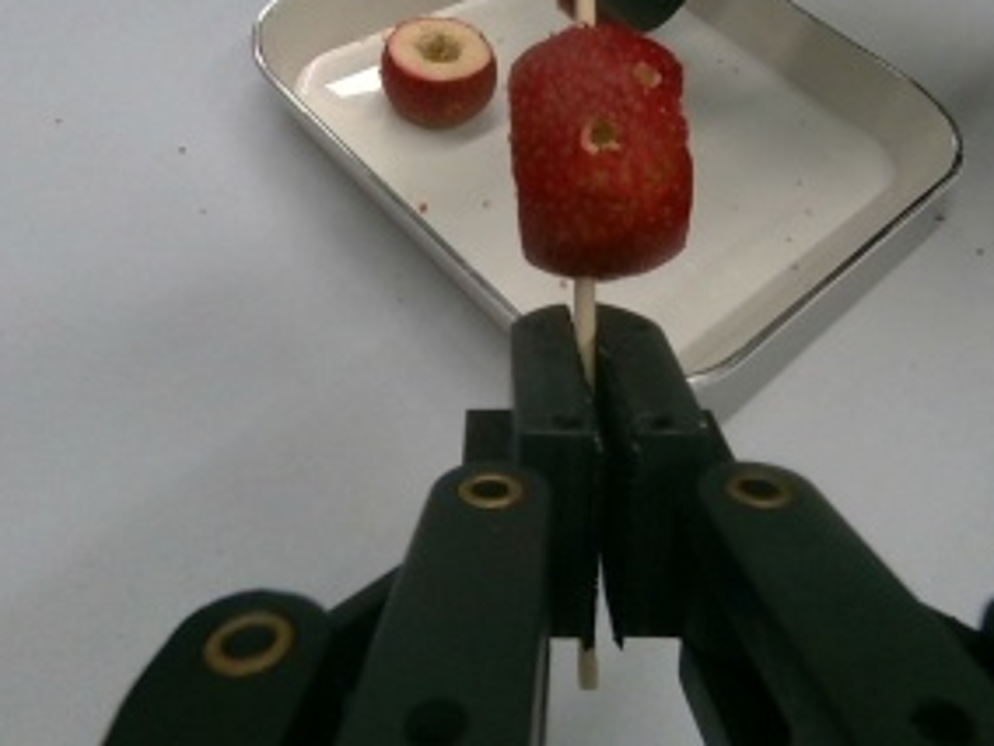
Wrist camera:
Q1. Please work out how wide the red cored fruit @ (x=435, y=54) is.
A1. 2.8 centimeters

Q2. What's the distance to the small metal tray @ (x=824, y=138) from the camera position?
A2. 22.1 centimeters

